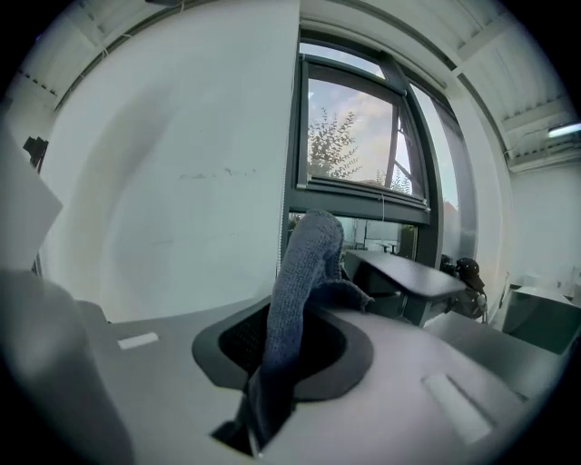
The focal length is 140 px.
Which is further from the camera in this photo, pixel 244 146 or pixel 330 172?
pixel 330 172

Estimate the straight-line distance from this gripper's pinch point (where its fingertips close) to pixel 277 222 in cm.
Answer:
9.6

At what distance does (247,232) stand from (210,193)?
2.94 inches

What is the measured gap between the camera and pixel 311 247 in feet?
0.245

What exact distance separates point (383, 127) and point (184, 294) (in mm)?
1098

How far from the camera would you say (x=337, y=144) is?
0.563 m

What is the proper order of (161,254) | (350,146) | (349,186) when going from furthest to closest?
(350,146)
(349,186)
(161,254)

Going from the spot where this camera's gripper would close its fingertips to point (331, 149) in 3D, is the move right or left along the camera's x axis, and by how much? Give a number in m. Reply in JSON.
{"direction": "right", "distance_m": 0.210}

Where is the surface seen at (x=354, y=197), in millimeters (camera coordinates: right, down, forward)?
(252, -122, 477)

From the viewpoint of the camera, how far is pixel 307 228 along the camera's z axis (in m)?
0.080

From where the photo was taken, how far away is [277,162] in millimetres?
177

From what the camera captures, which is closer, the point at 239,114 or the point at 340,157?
the point at 239,114

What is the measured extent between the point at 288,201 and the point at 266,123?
9.28 inches

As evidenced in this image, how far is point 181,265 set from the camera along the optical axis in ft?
0.542

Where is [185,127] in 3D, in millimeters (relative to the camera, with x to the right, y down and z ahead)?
(-171, -172, 165)

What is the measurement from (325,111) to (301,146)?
0.362 metres

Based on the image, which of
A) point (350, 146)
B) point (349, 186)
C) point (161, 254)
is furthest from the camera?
point (350, 146)

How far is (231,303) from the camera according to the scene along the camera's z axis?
17.0cm

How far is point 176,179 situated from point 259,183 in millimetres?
130

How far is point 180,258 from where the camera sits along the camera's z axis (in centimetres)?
16.5

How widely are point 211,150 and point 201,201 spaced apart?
7.8cm

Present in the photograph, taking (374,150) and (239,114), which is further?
(374,150)

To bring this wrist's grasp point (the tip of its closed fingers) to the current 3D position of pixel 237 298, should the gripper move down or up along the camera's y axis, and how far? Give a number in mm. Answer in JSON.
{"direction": "down", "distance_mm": 42}

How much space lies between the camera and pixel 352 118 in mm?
576

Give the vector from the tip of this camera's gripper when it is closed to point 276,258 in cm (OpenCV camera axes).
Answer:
(-0.7, -1.6, 7.0)

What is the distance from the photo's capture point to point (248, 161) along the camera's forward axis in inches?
6.82

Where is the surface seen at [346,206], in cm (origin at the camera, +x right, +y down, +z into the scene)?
(21.7, -8.6, 47.6)
